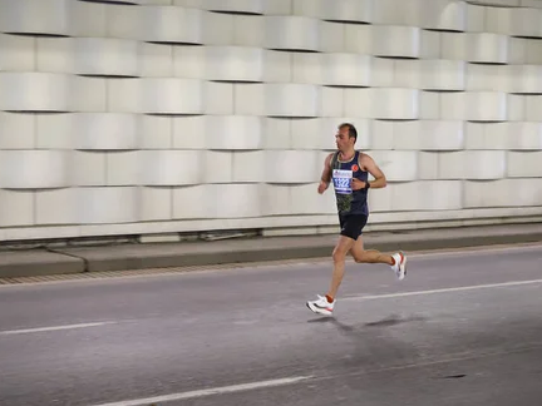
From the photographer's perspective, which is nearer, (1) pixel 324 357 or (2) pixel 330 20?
(1) pixel 324 357

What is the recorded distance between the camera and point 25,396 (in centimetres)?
703

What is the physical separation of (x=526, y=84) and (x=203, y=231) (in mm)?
6875

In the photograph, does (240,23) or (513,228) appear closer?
(240,23)

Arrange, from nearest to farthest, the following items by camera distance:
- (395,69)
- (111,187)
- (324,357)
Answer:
(324,357) < (111,187) < (395,69)

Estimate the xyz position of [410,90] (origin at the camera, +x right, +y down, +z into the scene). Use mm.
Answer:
(2293, -1840, 17410)

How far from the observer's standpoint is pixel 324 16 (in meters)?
16.3

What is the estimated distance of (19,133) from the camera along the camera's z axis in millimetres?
13822

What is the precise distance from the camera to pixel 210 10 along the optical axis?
49.8 feet

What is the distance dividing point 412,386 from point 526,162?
12.4m

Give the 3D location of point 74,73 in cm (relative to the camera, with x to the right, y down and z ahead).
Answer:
(-262, -173, 1414)

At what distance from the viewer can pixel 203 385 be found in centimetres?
740

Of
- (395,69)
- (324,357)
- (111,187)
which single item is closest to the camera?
(324,357)

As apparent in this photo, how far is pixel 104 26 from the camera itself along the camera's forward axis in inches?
563

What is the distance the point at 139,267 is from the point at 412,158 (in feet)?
19.1

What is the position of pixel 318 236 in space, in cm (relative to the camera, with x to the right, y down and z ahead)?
(74, 52, 1665)

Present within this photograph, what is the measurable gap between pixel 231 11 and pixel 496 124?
18.7 feet

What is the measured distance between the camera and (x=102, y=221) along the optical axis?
575 inches

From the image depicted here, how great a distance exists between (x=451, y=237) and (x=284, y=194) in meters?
2.76

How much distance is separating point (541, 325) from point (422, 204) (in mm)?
7986

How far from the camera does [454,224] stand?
1831 cm

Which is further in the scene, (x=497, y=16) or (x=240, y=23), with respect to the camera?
(x=497, y=16)

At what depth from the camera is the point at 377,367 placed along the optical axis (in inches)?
315
